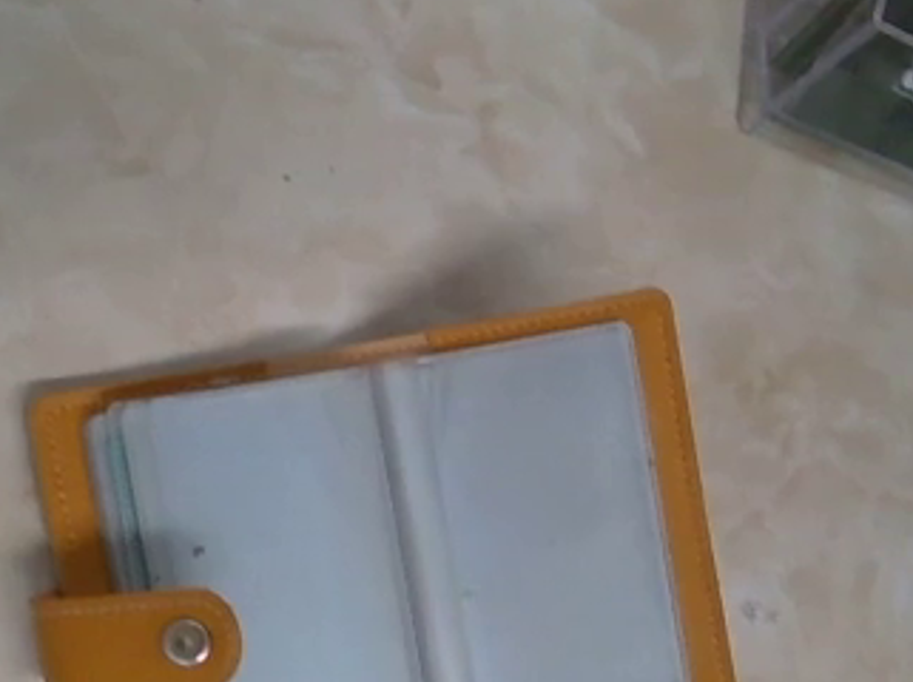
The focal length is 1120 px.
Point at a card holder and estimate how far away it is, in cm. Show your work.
Location: (442, 527)
Edges: (37, 635), (704, 519)
Span in pixels = √((704 − 37)² + (635 − 519)²) = 677 px
Physical span ≈ 15.7 cm
Depth = focal length × physical span / span in pixels = 1120 × 15.7 / 677 = 26.0 cm
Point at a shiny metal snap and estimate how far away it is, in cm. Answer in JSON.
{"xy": [183, 643], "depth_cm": 22.5}
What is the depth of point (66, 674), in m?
0.227
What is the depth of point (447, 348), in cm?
27.1
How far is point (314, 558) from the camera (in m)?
0.262
